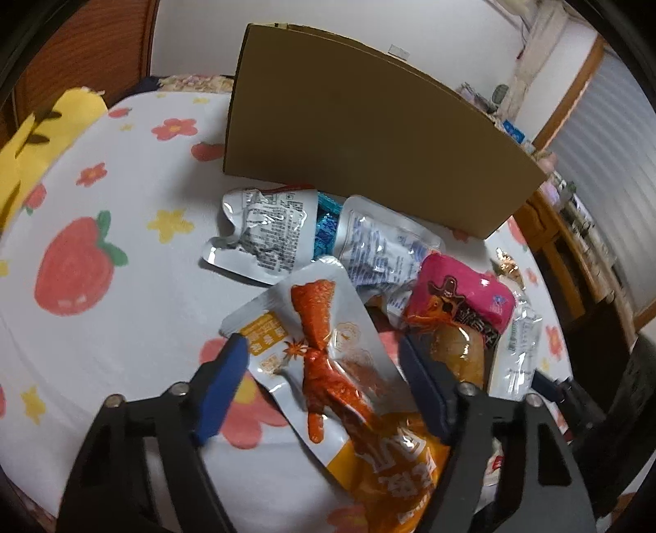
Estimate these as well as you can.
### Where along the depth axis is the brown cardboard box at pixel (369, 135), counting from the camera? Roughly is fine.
16 cm

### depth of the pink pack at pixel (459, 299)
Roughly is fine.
14 cm

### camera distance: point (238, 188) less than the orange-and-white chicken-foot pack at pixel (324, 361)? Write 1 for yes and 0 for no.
0

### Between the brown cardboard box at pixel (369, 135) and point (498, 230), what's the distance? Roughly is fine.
28 cm

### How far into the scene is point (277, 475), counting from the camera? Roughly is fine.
9 cm

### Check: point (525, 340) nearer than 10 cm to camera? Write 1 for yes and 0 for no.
0

